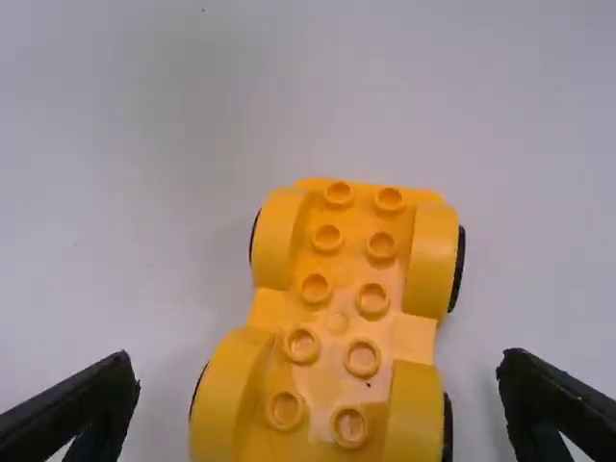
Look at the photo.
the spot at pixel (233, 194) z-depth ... 15.5 centimeters
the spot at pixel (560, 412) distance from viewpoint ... 7.1 centimeters
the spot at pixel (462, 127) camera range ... 15.7 centimeters
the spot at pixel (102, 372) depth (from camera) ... 8.1 centimeters
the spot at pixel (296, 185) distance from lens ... 12.6 centimeters
